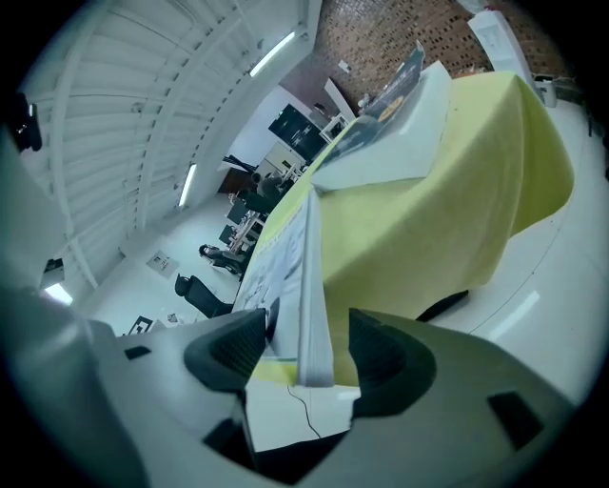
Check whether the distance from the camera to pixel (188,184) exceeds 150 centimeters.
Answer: yes
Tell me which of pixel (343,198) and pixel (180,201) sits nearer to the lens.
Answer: The nearer one is pixel (343,198).
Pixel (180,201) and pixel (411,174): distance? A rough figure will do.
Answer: About 421 centimeters.
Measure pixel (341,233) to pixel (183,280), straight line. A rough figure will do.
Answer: Straight line: 173 centimeters.
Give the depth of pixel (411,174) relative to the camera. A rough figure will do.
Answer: 9 centimeters from the camera.
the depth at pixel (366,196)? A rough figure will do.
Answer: Roughly 13 centimeters.
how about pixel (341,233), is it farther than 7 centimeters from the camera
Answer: yes
